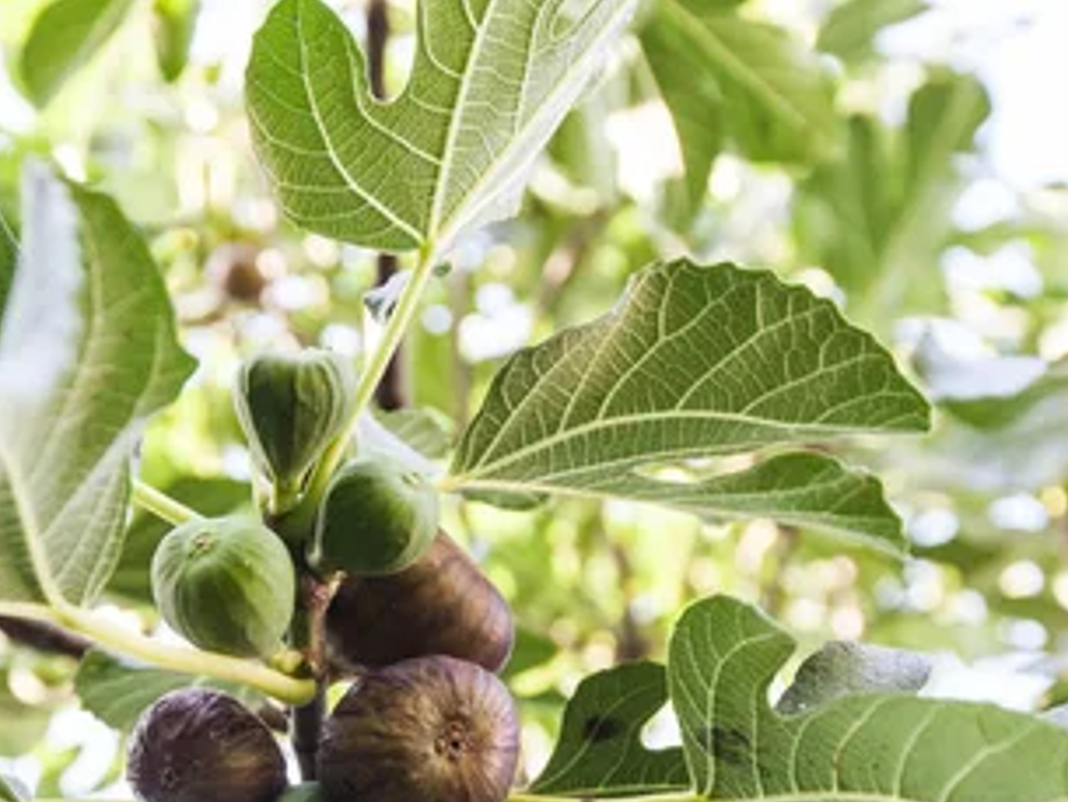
Q: What's the range from the camera to the fig @ (421, 751), in metres?
A: around 0.621 m
Q: What's the depth to the cluster of fig @ (341, 621), in metres?
A: around 0.659 m
Q: Work out how far the fig @ (421, 751) is from the cluster of fig @ (341, 621). In metres, please.
A: around 0.051 m
Q: Depth to the surface at (379, 509), please. In metres, please.
A: around 0.616 m
Q: Please determine how far apart the surface at (604, 393) and the surface at (677, 386) are. In metres, please.
A: around 0.018 m
Q: What is the direct line distance between the surface at (379, 509) and the surface at (537, 432), in metres?
A: around 0.080 m
